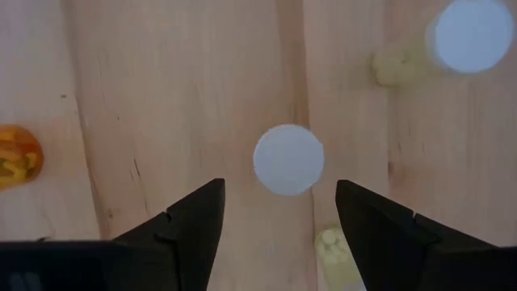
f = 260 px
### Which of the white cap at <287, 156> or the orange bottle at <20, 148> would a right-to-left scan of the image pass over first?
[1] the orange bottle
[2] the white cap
2

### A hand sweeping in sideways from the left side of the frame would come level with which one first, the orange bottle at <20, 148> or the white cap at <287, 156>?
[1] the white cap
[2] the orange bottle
2

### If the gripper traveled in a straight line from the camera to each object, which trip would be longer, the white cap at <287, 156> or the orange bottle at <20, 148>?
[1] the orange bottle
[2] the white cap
1

